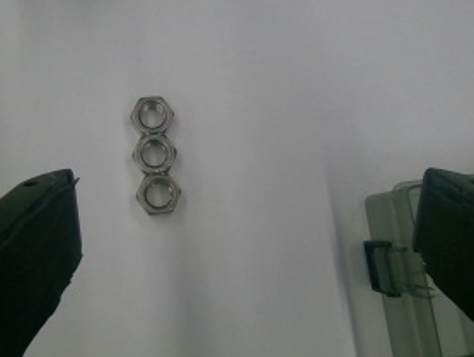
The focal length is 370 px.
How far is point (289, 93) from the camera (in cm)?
22.3
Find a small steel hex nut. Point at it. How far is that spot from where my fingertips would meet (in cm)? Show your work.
Where the fingertips would meet: at (241, 180), depth: about 11.2 cm
Small steel hex nut: at (164, 180), depth: about 20.1 cm
Ahead = object depth - fingertip depth = 20.1 - 11.2 = 8.9 cm
Right of the fingertips: about -3.5 cm
Down from the fingertips: about 0.5 cm
Total distance = sqrt(ahead^2 + right^2 + down^2) = sqrt(8.9^2 + (-3.5)^2 + 0.5^2) = 9.6 cm
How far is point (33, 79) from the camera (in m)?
0.204
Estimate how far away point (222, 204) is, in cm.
20.6
